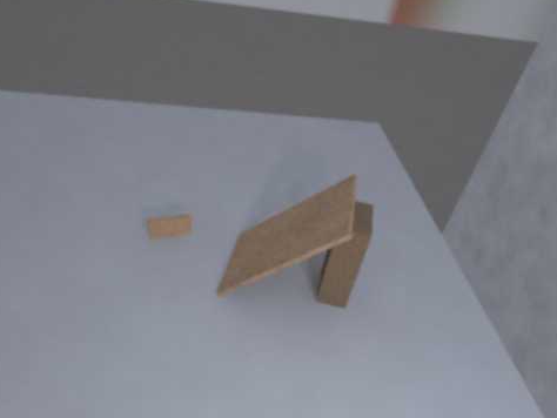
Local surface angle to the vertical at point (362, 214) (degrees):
90
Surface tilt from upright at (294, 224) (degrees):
44
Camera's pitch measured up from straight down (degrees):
54
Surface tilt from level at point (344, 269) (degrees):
90
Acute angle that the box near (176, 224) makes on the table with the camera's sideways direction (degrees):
22
